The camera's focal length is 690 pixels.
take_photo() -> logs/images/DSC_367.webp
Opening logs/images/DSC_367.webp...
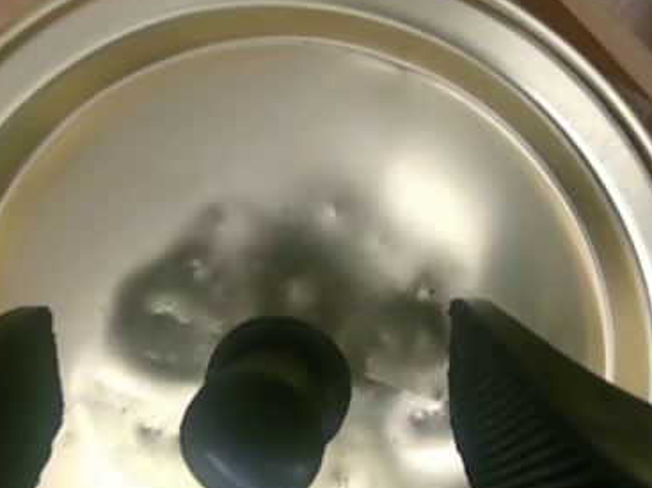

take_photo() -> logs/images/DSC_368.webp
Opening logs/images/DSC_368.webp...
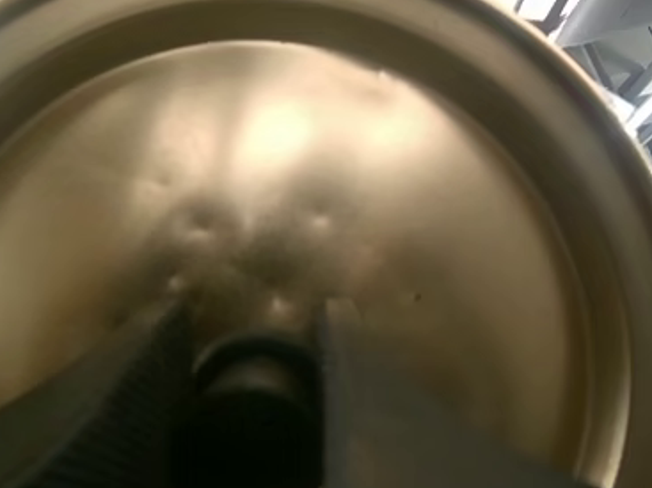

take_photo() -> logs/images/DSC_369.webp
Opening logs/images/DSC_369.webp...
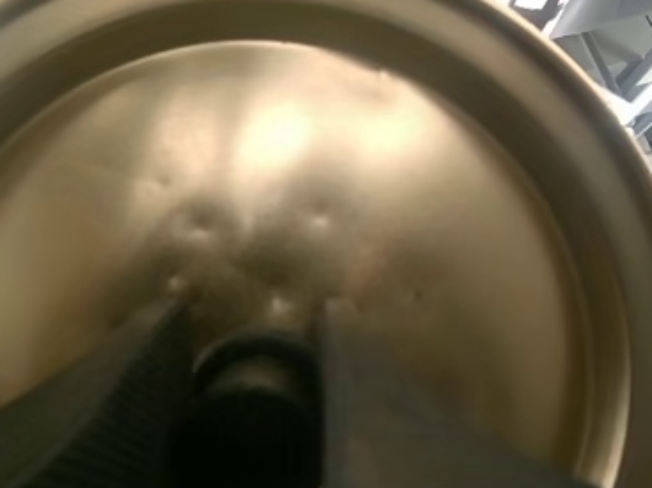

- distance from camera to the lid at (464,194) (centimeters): 14.5
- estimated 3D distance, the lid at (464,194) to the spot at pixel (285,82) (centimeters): 4.4
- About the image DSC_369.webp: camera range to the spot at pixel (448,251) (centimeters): 14.6
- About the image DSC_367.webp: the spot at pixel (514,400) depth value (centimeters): 9.0
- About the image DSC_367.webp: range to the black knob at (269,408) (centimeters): 11.1
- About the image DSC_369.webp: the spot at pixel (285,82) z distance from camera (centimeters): 14.2
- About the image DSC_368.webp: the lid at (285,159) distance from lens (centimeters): 14.3
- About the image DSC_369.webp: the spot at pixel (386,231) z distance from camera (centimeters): 14.5
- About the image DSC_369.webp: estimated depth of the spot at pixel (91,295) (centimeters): 14.4
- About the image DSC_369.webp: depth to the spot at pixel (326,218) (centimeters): 14.4
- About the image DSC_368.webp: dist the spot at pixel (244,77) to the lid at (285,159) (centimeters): 1.9
